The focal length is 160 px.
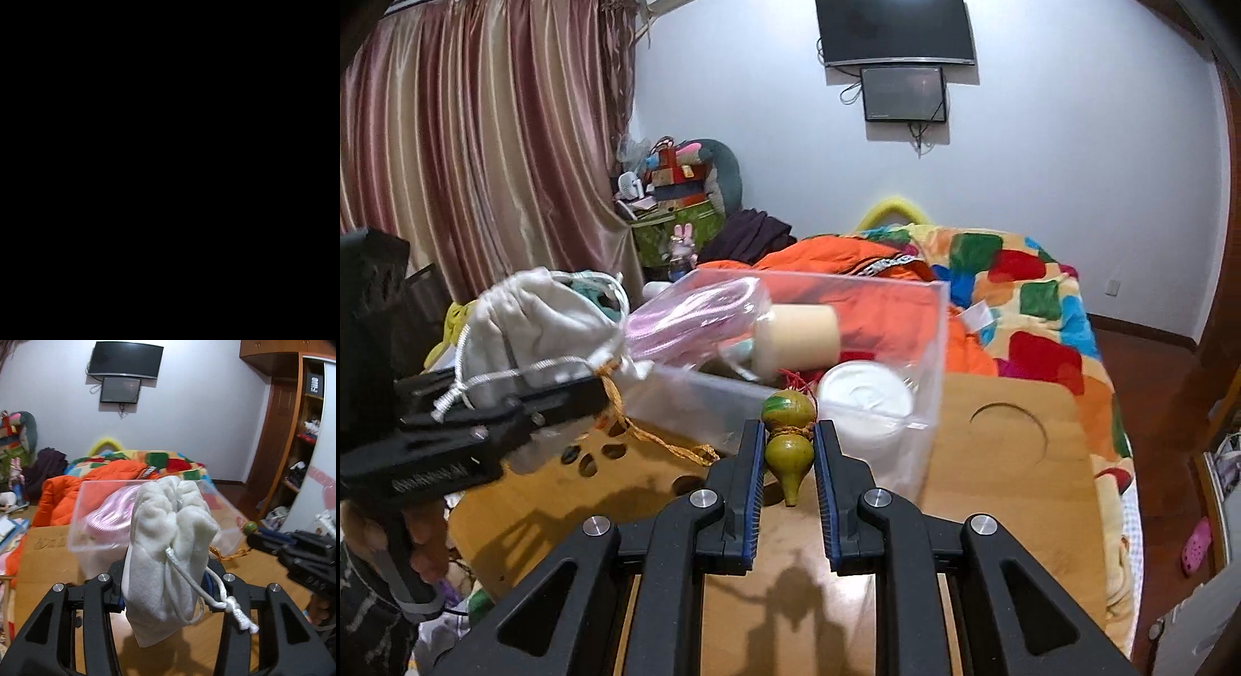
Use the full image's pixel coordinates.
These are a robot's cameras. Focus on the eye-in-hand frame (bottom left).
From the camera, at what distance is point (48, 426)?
3.913ft

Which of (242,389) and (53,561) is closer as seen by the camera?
(53,561)

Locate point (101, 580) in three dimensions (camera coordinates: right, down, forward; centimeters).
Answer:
(-3.3, 3.6, 6.7)

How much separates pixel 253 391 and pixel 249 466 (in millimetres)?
1277

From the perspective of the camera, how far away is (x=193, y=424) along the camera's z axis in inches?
69.29

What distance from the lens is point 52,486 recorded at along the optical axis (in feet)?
1.215

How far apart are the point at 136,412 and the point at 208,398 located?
35.75 inches

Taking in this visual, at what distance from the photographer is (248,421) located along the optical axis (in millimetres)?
1907

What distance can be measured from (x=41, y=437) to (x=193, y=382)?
6.099 feet

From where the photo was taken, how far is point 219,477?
239.2cm

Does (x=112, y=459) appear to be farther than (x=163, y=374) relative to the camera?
No

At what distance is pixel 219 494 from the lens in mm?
303

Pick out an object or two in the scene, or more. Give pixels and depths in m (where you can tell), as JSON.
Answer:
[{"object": "wooden table", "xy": [46, 547], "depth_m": 0.210}, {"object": "orange jacket", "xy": [64, 495]}, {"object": "white drawstring pouch", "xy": [166, 545], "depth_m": 0.064}, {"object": "box", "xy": [77, 521], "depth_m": 0.186}]

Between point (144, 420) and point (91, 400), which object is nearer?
point (91, 400)

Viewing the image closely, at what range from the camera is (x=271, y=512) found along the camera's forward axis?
146.5 centimetres

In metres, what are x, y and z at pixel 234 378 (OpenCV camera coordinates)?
(0.904, -1.739, 1.460)

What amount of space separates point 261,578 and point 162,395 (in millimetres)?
1851

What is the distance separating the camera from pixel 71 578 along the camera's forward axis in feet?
0.603
